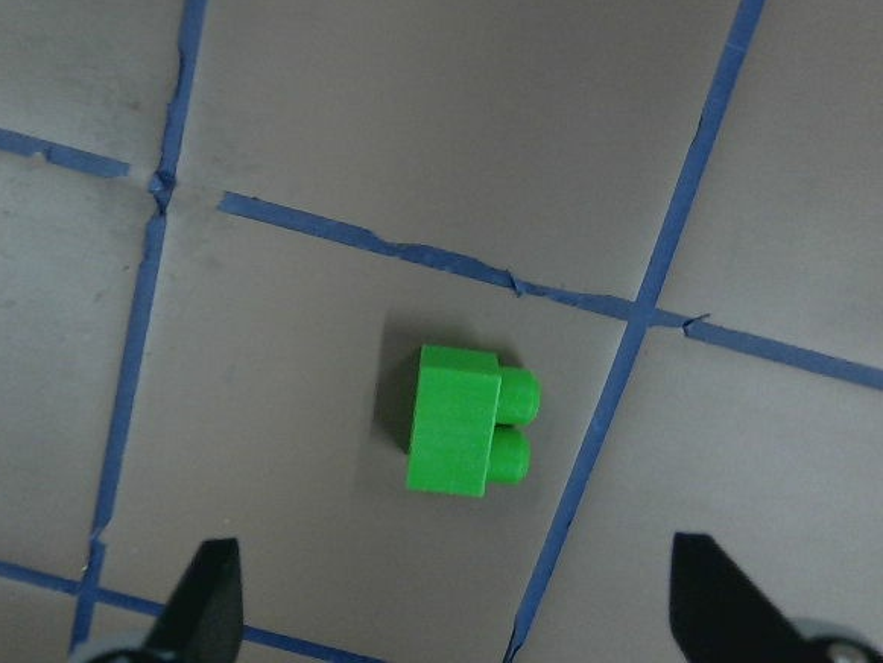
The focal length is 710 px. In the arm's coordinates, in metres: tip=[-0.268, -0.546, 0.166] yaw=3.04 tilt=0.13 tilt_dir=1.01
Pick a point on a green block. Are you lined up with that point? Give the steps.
Green block: at (473, 400)
Going straight down, the gripper lands at: (446, 330)
Gap right in the image ≈ 0.012 m
Gap up in the image ≈ -0.025 m
Image right, in the arm's axes = (cos(yaw), sin(yaw)) = (cos(3.04), sin(3.04)) = (-0.995, 0.101)
Image up, in the arm's axes = (-sin(yaw), cos(yaw)) = (-0.101, -0.995)
Move = gap right × image right + gap up × image up = 0.012 × (-0.995, 0.101) + (-0.025) × (-0.101, -0.995) = (-0.009, 0.026) m
Target = tip + move = (-0.268, -0.546) + (-0.009, 0.026) = (-0.277, -0.520) m
Length of the move = √((-0.009)² + 0.026²) = 0.028 m
Lined up (within 0.02 m)? 0.028 ≥ 0.02, so no
